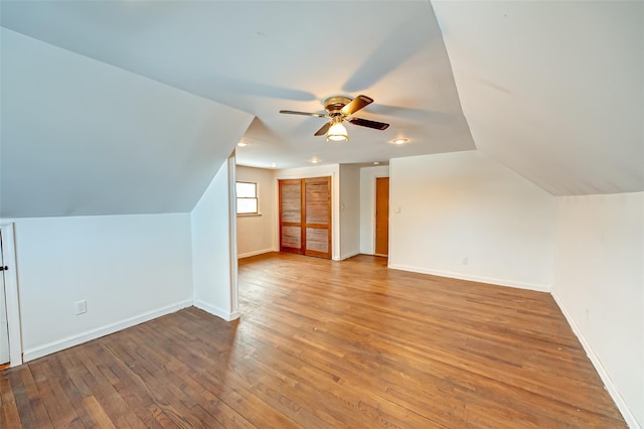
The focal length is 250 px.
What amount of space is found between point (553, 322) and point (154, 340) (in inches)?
168

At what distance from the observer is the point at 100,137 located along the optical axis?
6.42 feet

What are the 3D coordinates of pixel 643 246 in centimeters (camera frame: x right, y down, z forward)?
(197, 19, 155)

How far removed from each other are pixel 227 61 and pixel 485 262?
4476 mm

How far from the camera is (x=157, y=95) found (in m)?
1.89

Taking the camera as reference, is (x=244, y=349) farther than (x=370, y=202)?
No

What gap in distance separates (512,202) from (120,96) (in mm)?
4883

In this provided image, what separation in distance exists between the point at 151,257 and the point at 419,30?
11.1 feet

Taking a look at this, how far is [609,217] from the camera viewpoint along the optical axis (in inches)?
80.0

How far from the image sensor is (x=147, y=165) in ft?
7.88

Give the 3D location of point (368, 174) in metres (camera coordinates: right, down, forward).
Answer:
(1.17, -0.99, 6.30)

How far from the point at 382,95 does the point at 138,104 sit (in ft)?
6.12

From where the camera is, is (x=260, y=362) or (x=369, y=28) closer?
(x=369, y=28)

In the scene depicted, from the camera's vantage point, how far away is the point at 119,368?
212 cm

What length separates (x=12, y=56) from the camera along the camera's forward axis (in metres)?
1.36

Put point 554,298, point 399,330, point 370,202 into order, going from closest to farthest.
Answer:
1. point 399,330
2. point 554,298
3. point 370,202

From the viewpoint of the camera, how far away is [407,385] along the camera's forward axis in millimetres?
1893

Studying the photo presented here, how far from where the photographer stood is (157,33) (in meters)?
1.31

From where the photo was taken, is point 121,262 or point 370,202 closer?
point 121,262

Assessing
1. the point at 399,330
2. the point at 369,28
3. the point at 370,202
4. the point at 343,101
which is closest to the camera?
the point at 369,28

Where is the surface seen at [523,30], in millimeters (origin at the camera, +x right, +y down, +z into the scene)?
(720, -655, 901)

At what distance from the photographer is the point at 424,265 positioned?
468cm

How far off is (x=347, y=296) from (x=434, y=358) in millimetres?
1526
